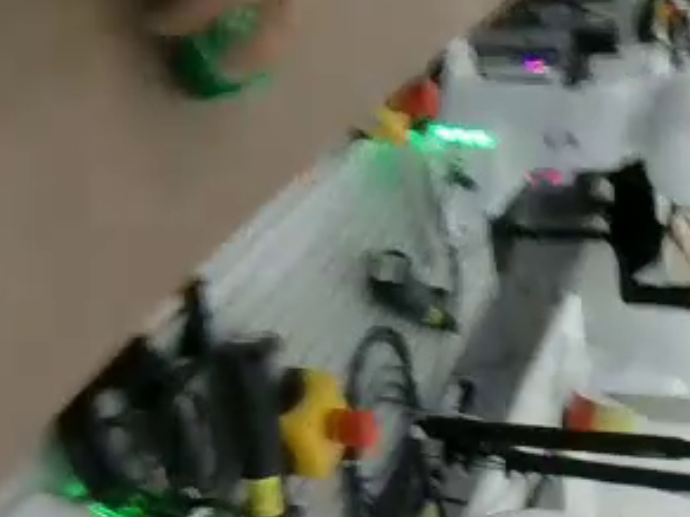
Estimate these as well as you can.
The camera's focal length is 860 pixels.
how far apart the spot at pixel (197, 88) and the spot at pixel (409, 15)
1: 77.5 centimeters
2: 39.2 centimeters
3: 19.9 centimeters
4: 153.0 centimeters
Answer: 2: 39.2 centimeters
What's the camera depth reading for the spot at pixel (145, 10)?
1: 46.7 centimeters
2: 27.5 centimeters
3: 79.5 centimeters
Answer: 1: 46.7 centimeters
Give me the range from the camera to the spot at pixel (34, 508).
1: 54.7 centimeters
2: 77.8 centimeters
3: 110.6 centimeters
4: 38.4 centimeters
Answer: 1: 54.7 centimeters
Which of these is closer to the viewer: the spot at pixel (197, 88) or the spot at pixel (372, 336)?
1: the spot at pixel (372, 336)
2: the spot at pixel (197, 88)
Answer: 2: the spot at pixel (197, 88)
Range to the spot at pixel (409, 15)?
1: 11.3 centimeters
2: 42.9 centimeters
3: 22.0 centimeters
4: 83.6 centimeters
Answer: 4: 83.6 centimeters
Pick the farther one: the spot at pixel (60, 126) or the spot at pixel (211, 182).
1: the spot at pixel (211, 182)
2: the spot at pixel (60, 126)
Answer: 1: the spot at pixel (211, 182)
